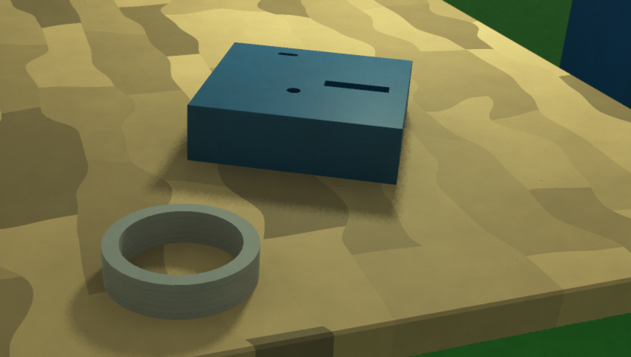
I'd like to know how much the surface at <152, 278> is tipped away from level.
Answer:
around 1°
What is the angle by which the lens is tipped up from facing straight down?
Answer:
around 63°
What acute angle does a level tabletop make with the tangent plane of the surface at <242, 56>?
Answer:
around 0°
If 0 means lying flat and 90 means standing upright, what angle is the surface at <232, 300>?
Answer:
around 90°
